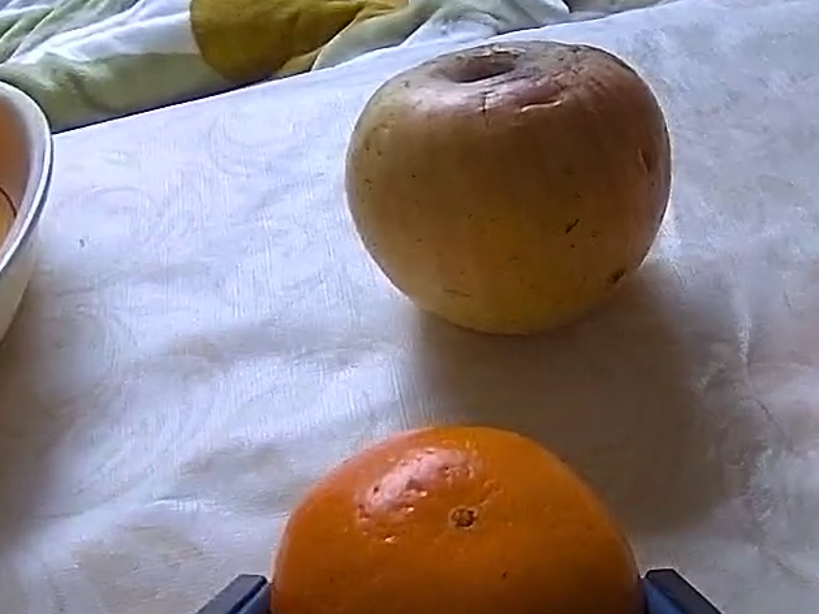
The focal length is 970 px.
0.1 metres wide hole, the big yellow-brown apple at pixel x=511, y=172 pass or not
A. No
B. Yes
B

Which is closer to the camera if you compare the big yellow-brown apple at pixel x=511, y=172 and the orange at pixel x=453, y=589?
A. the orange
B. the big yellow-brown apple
A

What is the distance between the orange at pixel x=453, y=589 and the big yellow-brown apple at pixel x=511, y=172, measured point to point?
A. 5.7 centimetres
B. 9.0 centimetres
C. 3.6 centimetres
B

